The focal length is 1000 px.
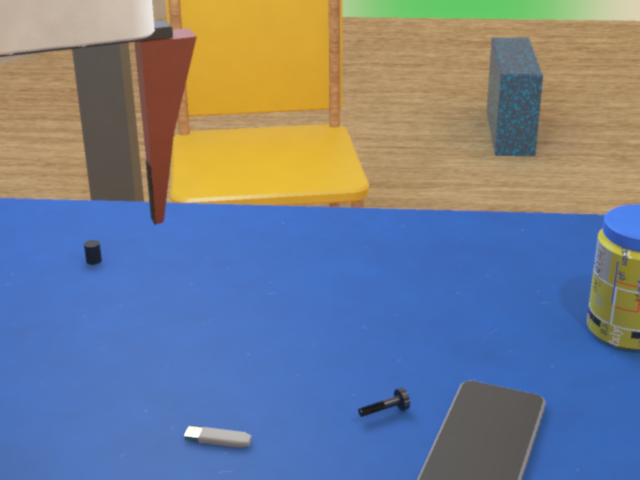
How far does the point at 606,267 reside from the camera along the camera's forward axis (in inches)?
35.77

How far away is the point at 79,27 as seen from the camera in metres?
0.473

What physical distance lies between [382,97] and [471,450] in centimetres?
342.2

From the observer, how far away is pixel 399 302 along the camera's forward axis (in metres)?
1.012

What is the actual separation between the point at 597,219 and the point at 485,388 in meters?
0.393

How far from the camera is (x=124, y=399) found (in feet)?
2.855

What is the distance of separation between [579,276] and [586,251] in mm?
60

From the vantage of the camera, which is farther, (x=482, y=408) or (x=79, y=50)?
(x=79, y=50)

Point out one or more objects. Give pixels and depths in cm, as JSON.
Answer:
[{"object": "bolt", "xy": [396, 400], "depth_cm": 84.5}]

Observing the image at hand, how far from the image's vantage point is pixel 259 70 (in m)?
2.453

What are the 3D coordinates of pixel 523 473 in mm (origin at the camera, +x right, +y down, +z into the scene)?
(157, 181, 773)

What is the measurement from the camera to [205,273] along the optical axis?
1070 mm

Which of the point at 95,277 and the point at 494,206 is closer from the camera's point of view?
the point at 95,277

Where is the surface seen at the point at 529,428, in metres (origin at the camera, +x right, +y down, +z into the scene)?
(0.171, 0.154, 0.816)

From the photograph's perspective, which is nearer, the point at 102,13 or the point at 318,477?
the point at 102,13

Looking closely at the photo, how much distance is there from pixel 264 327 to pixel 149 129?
1.542 feet

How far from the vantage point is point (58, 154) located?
3.605 metres

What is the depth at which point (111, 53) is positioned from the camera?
2.544 meters
